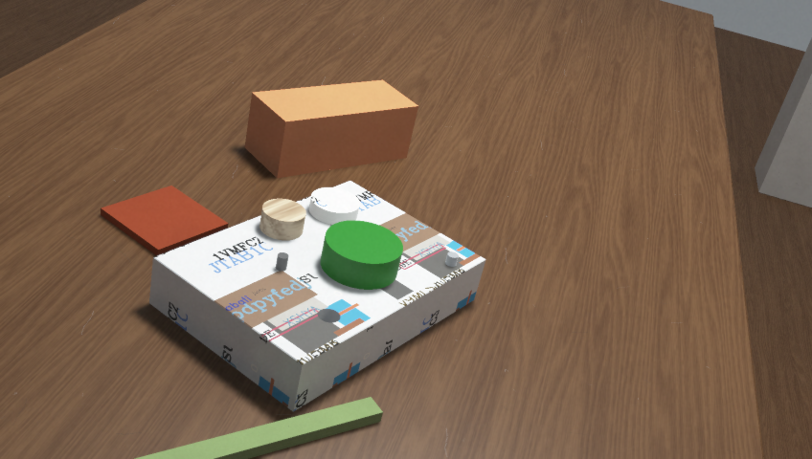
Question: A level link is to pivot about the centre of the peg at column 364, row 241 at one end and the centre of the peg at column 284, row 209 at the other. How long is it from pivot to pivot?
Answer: about 5.8 centimetres

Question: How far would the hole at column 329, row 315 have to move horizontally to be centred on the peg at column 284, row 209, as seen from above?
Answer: about 9.0 centimetres

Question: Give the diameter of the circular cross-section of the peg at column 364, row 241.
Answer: about 4.7 centimetres

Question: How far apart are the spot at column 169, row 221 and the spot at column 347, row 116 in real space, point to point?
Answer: about 17.0 centimetres

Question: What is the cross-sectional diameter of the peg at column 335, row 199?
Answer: about 3.2 centimetres

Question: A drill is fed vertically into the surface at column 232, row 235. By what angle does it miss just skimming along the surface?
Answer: about 90 degrees

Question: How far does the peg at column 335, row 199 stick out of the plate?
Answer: about 0.9 centimetres

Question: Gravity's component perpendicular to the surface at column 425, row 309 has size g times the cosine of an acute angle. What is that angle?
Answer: about 90 degrees

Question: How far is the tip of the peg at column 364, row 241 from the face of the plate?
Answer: about 1.8 centimetres

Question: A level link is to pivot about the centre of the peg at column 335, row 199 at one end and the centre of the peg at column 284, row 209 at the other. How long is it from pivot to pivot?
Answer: about 4.4 centimetres

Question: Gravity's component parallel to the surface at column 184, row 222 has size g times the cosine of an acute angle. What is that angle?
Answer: about 90 degrees

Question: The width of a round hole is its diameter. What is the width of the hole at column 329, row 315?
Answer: about 1.3 centimetres

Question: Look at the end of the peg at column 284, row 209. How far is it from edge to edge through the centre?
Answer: about 2.7 centimetres

